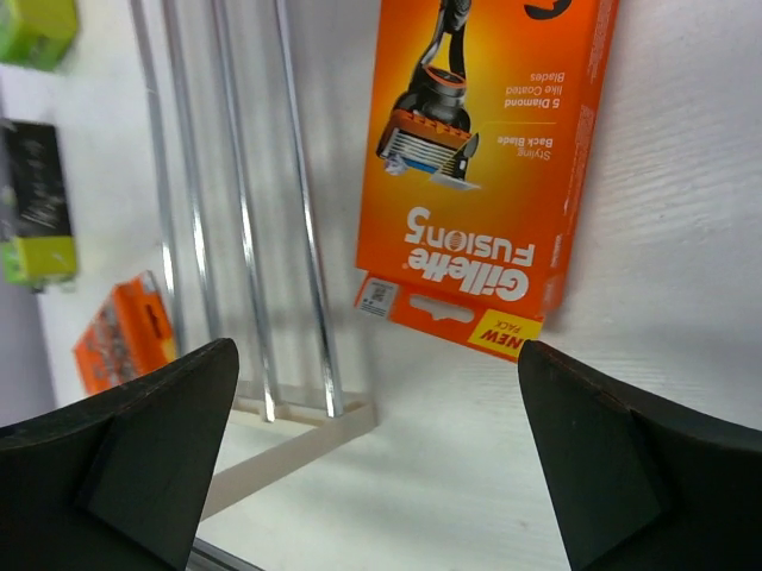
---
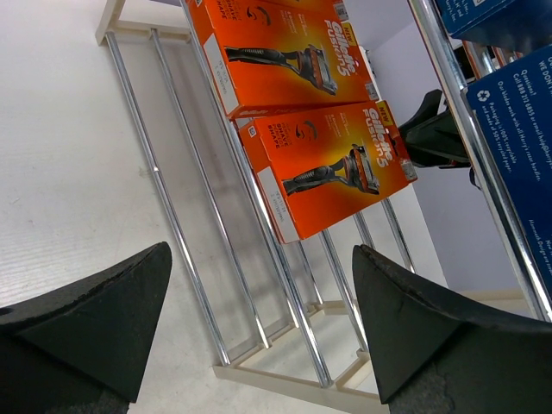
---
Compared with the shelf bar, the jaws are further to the right in the image.
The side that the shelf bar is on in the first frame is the left.
